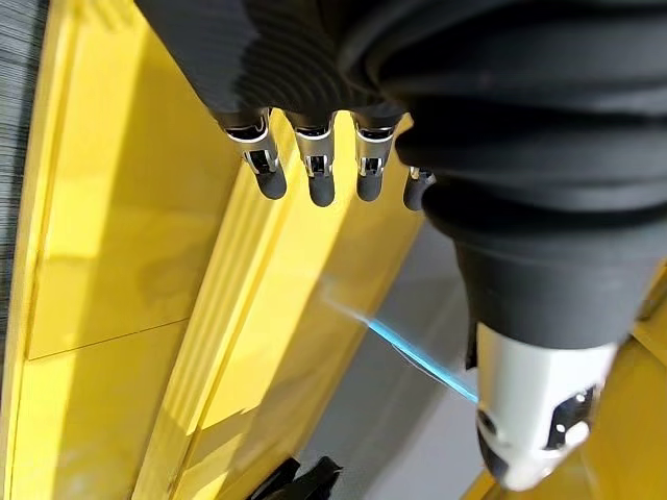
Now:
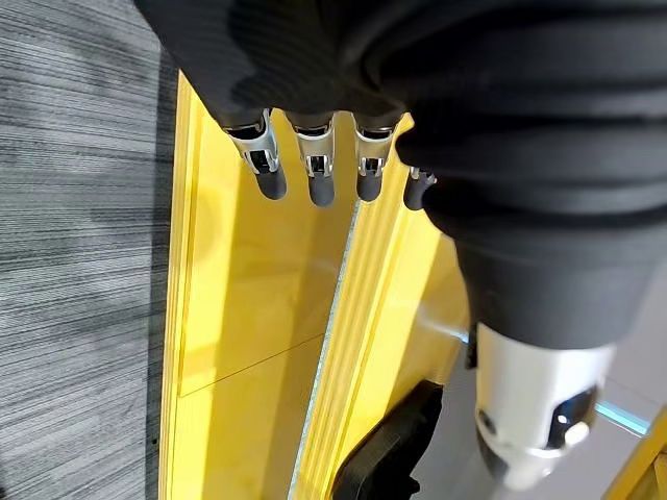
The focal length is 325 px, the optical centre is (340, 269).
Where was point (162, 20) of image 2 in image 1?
on the gripper
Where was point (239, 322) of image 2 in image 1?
[117, 280]
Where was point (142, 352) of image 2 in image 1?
out of view
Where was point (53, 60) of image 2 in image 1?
out of view
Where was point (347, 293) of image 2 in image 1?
[223, 255]
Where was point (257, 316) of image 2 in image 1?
[144, 275]
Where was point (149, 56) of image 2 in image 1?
out of view
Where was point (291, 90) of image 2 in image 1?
on the gripper
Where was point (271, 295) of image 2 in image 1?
[164, 254]
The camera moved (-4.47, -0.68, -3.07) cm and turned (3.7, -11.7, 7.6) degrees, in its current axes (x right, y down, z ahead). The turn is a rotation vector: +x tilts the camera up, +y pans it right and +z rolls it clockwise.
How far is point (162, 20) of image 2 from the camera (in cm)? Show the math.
Same point in image 1: it moves with the camera, so can't triangulate
Estimated depth ~ 6.5 cm
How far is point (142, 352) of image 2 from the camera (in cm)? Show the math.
Same point in image 1: out of view, so can't triangulate
Estimated depth ~ 64.8 cm
